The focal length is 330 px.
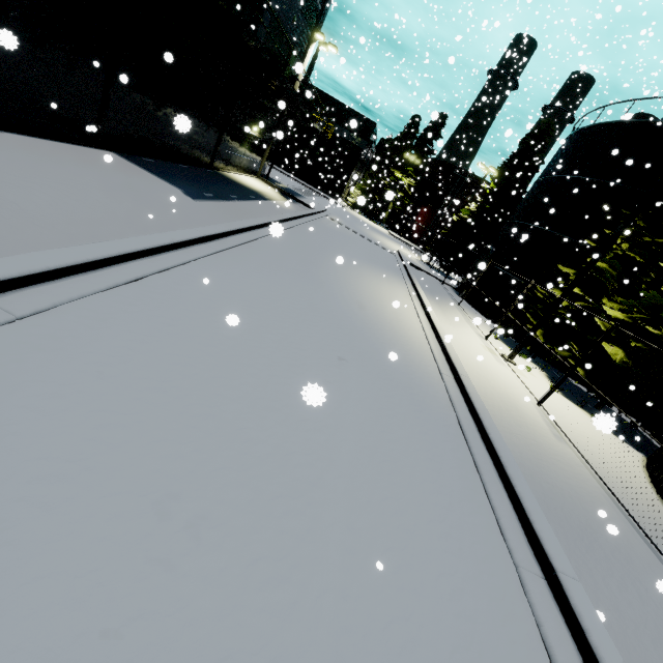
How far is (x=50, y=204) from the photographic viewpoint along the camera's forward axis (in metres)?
6.37

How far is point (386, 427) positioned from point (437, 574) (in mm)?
2163

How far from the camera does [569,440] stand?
870cm

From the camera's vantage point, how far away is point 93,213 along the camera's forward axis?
7.12 metres

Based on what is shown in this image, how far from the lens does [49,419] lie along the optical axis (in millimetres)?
2926

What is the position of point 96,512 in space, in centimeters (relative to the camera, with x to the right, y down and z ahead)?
(-178, 137, 251)

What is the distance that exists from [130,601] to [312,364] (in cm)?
407

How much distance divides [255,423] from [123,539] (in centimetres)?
177

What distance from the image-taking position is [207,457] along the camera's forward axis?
11.0 ft

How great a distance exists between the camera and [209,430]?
366cm

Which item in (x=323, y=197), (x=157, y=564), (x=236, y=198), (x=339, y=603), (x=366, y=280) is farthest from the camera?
(x=323, y=197)

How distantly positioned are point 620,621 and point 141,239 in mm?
9355

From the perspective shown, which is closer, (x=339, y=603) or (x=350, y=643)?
(x=350, y=643)

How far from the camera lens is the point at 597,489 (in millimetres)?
7121

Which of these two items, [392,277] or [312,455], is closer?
[312,455]

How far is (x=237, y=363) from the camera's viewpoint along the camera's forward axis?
4898 millimetres

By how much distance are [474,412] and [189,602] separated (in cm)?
637

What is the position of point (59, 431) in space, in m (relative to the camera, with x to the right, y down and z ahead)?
(-2.36, 0.87, 2.87)

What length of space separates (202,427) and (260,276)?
5.37 m

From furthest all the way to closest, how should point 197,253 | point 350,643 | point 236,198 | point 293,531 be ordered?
point 236,198 → point 197,253 → point 293,531 → point 350,643

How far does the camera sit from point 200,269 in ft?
23.0

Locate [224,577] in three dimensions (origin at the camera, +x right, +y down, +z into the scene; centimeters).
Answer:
(-83, 190, 256)

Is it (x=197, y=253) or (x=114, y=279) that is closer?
(x=114, y=279)
